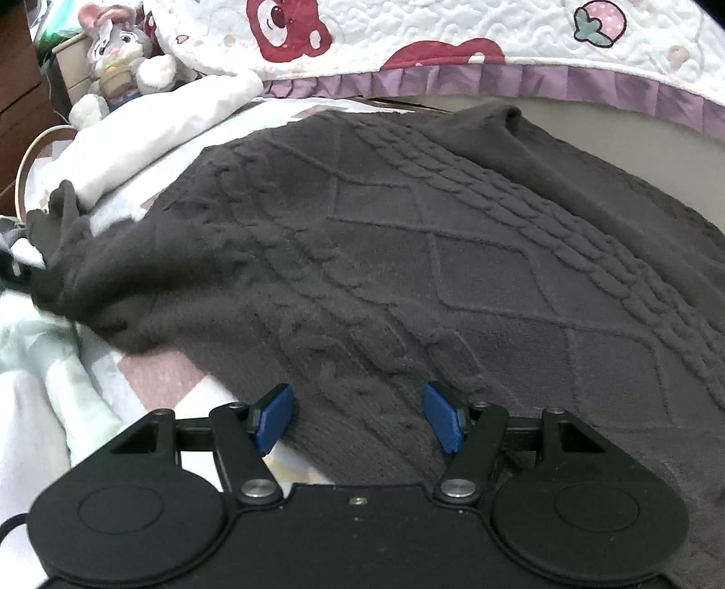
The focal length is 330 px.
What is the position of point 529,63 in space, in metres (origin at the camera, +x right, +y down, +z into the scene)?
(0.203, -0.293, 0.274)

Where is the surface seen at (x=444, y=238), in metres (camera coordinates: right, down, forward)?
(0.058, -0.049, 0.215)

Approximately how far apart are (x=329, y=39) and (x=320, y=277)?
0.479 meters

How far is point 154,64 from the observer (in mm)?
563

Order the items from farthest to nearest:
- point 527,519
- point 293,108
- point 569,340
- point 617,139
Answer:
point 293,108 > point 617,139 > point 569,340 > point 527,519

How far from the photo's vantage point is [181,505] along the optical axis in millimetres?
47

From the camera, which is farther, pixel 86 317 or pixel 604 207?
pixel 604 207

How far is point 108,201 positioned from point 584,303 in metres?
0.534

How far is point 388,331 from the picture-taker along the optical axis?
16.7 centimetres

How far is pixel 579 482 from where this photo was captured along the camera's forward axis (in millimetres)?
50

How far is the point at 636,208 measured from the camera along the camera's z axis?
0.232 metres

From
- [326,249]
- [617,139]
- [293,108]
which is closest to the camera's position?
[326,249]

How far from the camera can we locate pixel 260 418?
0.093 meters

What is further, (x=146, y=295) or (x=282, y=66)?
(x=282, y=66)

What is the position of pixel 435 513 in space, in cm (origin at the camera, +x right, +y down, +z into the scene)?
(1.4, 3.5, 5.1)

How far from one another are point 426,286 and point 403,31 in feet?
1.332

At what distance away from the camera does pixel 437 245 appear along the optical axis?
0.211 metres

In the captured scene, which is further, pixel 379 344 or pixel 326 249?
pixel 326 249

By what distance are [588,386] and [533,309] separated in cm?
5.5

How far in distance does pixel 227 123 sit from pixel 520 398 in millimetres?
559

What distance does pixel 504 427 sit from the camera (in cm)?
7.9

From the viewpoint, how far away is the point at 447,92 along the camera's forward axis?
0.372 metres

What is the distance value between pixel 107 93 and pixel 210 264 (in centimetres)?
84.2
